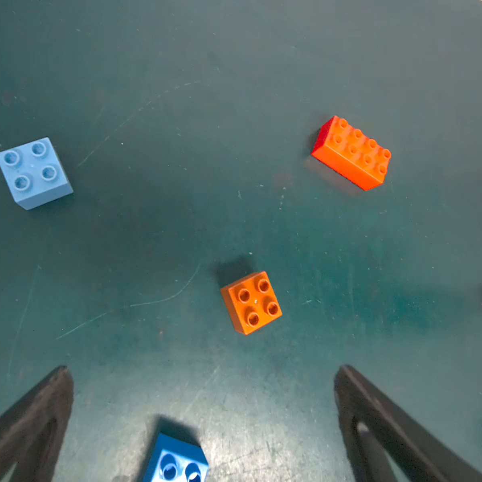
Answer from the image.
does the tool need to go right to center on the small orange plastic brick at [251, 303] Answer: yep
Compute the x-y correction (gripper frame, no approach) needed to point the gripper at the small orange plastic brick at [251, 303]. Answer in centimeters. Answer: To line the gripper up with the small orange plastic brick at [251, 303] in its own frame, it should move 3.3 cm to the right and 3.4 cm down.
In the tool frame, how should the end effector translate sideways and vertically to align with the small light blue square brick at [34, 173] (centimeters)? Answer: The in-plane displacement from the gripper axis to the small light blue square brick at [34, 173] amounts to 10.8 cm to the left and 4.3 cm up.
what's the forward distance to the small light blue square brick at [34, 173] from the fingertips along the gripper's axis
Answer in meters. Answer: Roughly 0.107 m ahead of the tips.
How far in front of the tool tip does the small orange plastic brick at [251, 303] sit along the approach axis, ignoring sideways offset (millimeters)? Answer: That'd be 84 mm.
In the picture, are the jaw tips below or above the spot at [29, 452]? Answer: In the picture, the jaw tips are above the spot at [29, 452].
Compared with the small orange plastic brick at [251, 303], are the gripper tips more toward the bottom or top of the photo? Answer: The gripper tips are nearer the bottom of the photo than the small orange plastic brick at [251, 303].
